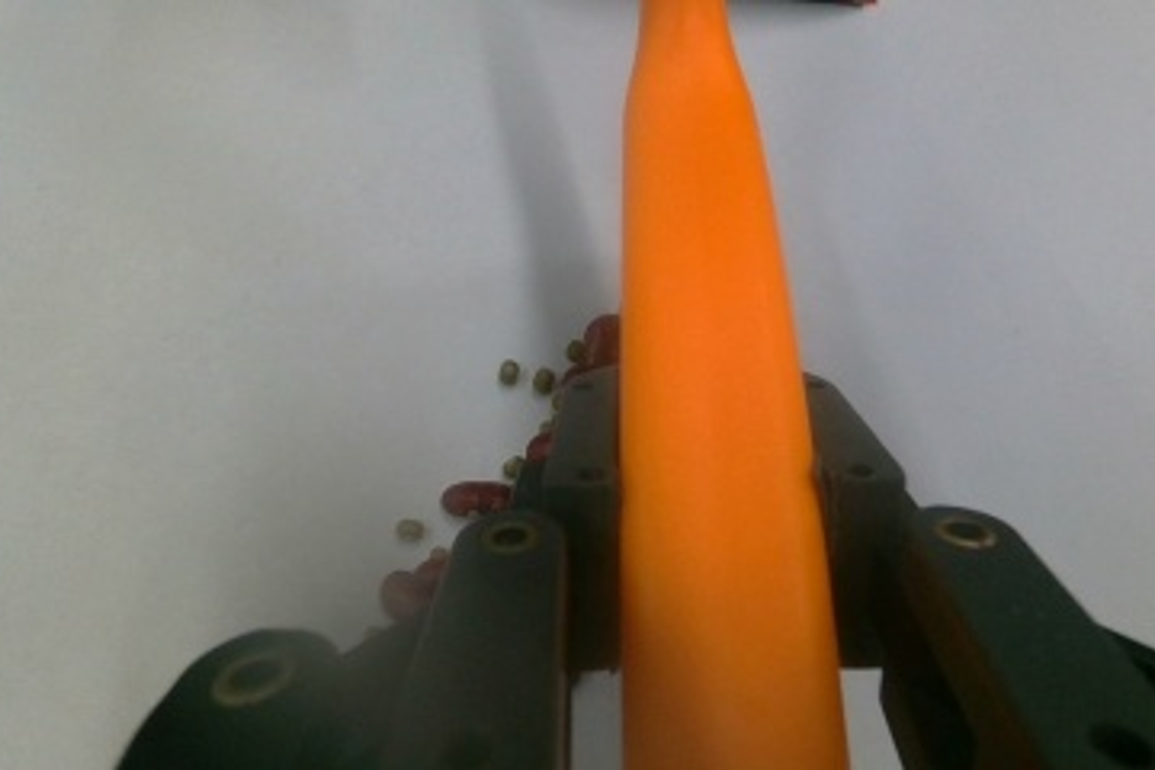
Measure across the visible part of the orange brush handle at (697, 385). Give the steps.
Physical size ≈ 2.2 cm
Edge pixels: (623, 386), (799, 384)
Size in the image = √((799 - 623)² + (386 - 384)²) = 176 px
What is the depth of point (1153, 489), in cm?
15.9
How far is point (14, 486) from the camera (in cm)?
14.0
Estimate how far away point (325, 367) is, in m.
0.159
